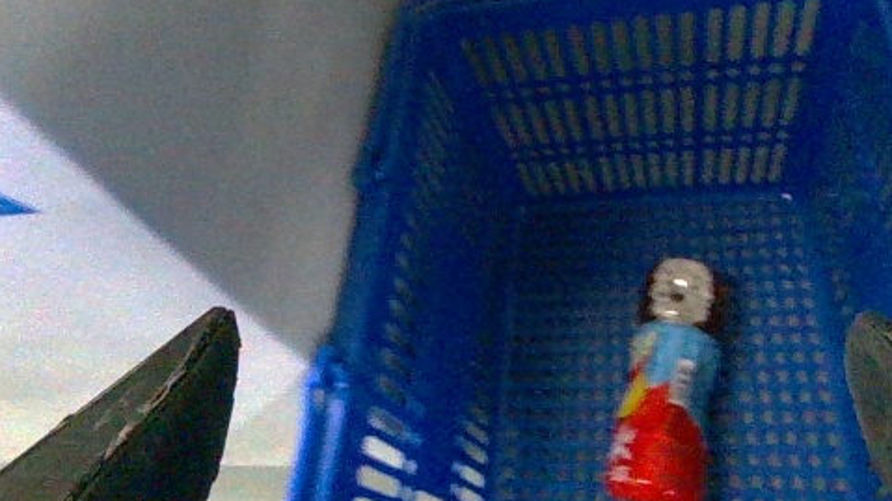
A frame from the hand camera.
Along the approach direction, how far is the bottle near (658, 440) past the fingertips?
1) 21.1 inches 2) 10.5 inches

2

Based on this wrist cam shot, is the bottle near (658, 440) left of where the TCP is now?
1) No 2) Yes

1

